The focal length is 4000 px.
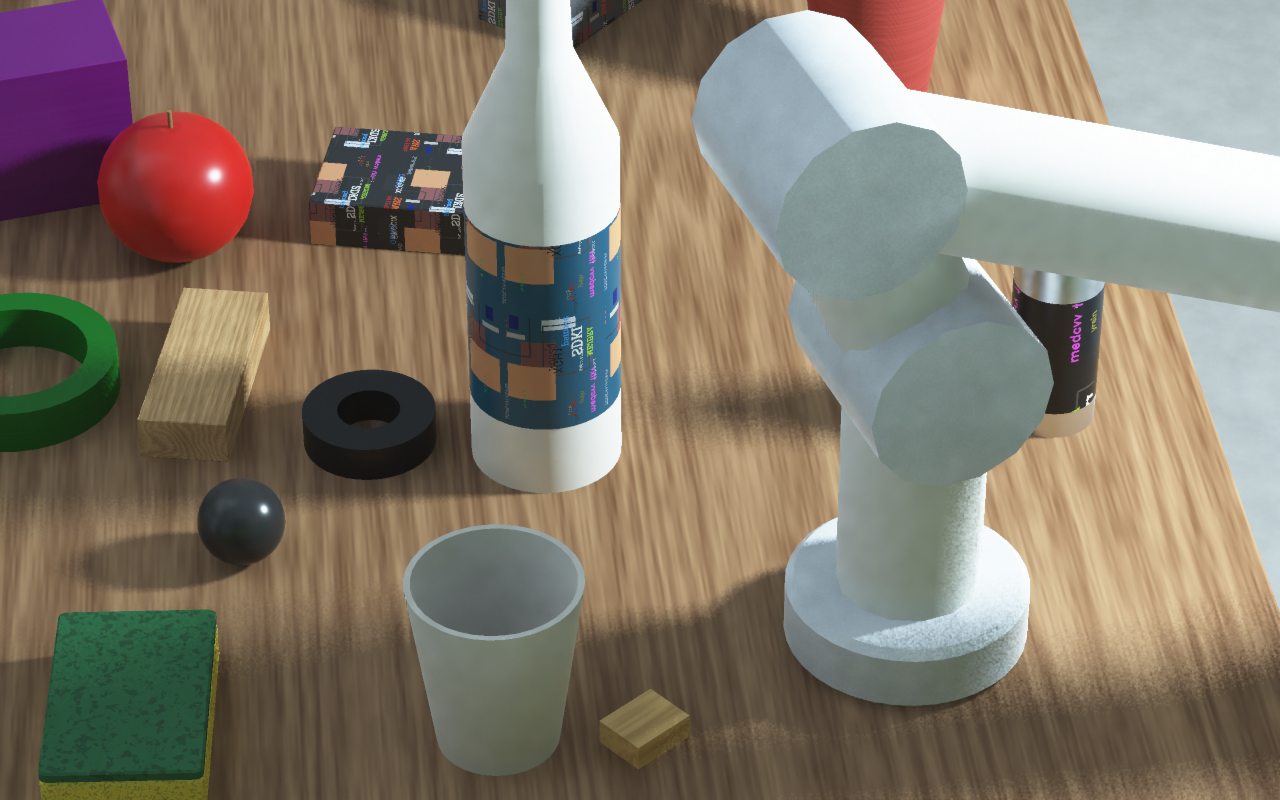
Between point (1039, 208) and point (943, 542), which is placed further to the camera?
point (943, 542)

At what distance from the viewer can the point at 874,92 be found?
5.546 ft

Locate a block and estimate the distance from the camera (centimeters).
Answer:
(644, 728), 184.1 centimeters

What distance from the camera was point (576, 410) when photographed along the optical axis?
6.479 feet

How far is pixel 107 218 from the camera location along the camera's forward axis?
7.013ft

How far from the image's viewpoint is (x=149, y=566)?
6.416ft

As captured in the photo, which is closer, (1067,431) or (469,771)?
(469,771)

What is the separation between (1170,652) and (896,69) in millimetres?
480

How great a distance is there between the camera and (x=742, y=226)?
219.0cm

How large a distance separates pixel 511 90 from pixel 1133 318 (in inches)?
16.26

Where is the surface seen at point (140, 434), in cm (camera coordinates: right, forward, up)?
(-25.2, 201.7, -1.7)

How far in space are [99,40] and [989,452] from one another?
62.5 cm

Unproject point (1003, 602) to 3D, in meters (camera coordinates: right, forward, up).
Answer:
(0.171, 1.878, -0.095)

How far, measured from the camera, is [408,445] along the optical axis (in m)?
2.007

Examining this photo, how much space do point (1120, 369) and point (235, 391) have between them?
1.506 ft

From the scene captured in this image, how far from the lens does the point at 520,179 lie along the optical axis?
1890 millimetres

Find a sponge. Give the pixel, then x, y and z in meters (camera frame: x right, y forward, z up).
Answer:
(130, 706), at (-0.233, 1.833, -0.140)

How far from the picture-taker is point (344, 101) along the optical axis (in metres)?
2.291

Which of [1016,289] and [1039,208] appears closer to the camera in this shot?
[1039,208]
